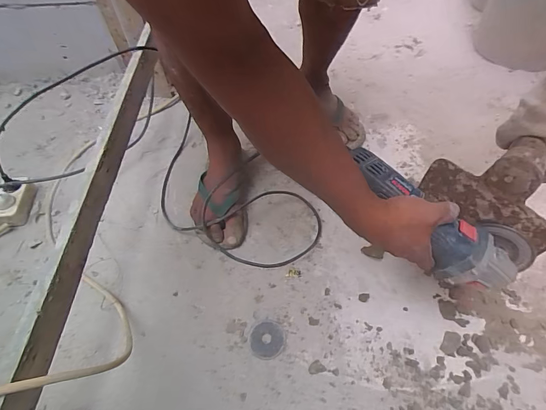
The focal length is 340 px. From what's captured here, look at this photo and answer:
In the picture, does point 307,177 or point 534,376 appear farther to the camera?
point 534,376

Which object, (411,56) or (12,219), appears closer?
(12,219)

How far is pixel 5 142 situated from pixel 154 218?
44.7cm

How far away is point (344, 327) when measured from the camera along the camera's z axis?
0.57m

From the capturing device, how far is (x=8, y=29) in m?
1.00

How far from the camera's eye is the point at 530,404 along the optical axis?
1.596 feet

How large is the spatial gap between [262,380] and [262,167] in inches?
17.68

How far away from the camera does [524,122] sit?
0.43 metres

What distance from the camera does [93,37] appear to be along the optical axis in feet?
3.13

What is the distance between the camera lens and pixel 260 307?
60.2 centimetres

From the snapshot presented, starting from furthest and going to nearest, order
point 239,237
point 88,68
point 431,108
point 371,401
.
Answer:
point 88,68 > point 431,108 > point 239,237 > point 371,401

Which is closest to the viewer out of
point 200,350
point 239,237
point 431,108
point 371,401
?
point 371,401

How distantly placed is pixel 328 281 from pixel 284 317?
0.10 metres

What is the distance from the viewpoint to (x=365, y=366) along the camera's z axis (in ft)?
1.75

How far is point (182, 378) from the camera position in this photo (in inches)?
21.30

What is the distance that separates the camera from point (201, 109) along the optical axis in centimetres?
61.1

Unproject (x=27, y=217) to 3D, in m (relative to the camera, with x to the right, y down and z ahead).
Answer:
(-0.525, 0.026, 0.737)

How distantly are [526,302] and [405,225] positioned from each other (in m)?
0.35

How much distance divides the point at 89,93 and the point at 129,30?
28.2cm

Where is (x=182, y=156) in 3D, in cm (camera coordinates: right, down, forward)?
(-21.4, -11.5, 81.6)

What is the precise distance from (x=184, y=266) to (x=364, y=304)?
33.9 cm

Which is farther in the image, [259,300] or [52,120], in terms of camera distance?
[52,120]

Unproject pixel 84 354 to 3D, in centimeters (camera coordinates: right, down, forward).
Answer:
(-31.5, 25.0, 57.7)
